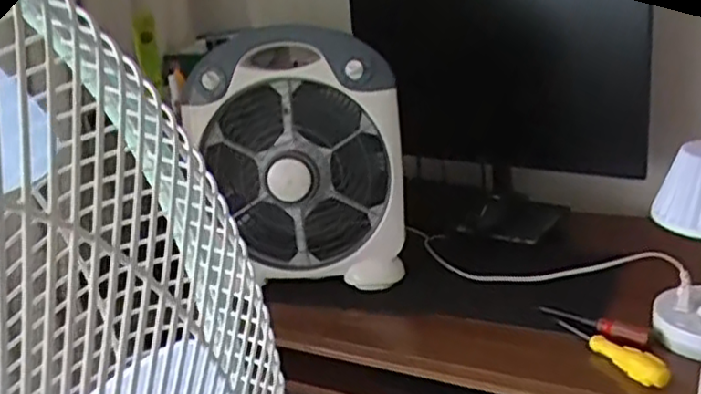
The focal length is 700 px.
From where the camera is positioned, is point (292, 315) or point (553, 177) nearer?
point (292, 315)

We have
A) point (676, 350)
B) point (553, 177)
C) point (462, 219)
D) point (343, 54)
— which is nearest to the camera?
point (676, 350)

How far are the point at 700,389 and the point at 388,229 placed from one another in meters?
0.451

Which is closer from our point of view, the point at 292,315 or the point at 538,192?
the point at 292,315

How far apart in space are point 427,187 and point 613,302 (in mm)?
364

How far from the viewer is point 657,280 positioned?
92.6 centimetres

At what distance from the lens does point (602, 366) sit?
2.666 ft

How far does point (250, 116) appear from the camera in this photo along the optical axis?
1011mm

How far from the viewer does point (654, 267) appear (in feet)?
2.969

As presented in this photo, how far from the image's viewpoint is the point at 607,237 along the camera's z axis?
108.1cm

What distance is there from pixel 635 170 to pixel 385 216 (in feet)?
1.482

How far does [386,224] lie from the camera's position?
1.029 meters

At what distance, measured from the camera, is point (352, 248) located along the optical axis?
105.5 centimetres

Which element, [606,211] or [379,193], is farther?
[606,211]

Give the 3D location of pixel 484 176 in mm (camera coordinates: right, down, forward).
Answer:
(261, -40, 1371)

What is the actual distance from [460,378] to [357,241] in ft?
0.972

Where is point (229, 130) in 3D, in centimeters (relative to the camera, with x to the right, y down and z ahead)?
(-17.9, -9.8, 104.0)

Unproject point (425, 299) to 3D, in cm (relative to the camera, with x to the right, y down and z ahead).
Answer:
(11.1, 15.1, 103.5)

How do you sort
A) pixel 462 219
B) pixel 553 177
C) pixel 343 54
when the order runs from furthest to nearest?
pixel 553 177 → pixel 462 219 → pixel 343 54

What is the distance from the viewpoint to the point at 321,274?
1.057 meters

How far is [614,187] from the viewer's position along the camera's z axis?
50.26 inches

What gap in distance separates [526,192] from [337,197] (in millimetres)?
552

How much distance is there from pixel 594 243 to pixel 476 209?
19.3cm
